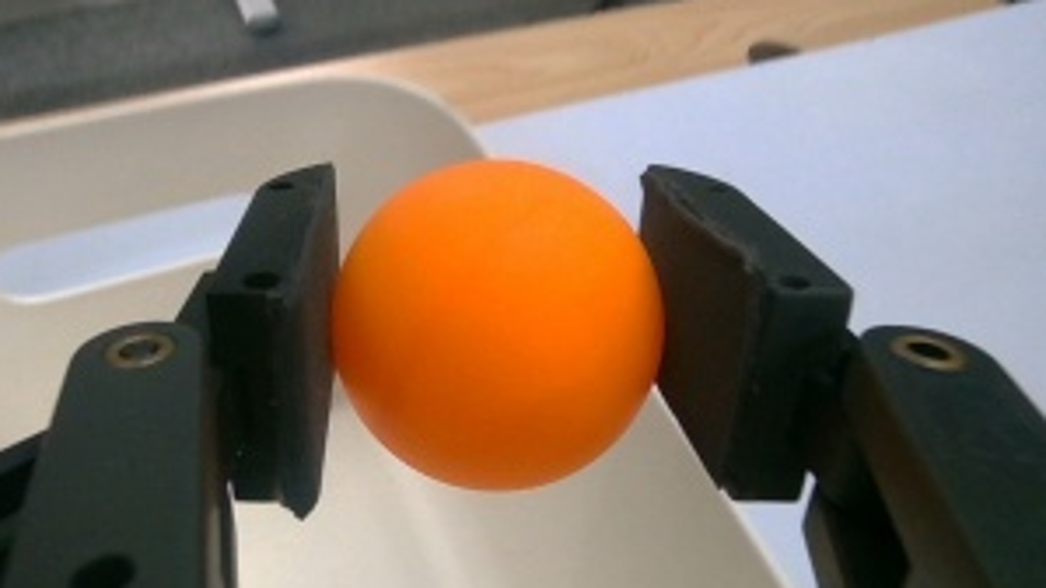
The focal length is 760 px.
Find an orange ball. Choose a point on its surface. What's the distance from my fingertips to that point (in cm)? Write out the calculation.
Where the fingertips would meet: pixel (474, 261), depth ≈ 10.8 cm
Orange ball: pixel (495, 299), depth ≈ 9.3 cm
Ahead = object depth − fingertip depth = 9.3 − 10.8 = -1.5 cm
Right of the fingertips ≈ 0.2 cm
Down from the fingertips ≈ 0.5 cm
Total distance = √(ahead² + right² + down²) = √((-1.5)² + 0.2² + 0.5²) = 1.6 cm
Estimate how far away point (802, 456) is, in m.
0.087
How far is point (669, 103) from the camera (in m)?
0.458
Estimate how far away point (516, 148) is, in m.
0.418
